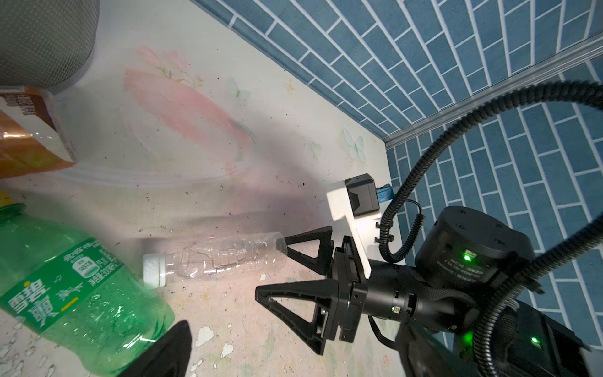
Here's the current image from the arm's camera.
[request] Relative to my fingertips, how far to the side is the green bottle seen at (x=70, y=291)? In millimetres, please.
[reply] 153 millimetres to the left.
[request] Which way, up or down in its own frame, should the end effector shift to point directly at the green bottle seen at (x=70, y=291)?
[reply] Down.
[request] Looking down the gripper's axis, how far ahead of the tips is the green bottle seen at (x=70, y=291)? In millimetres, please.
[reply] 46 millimetres.
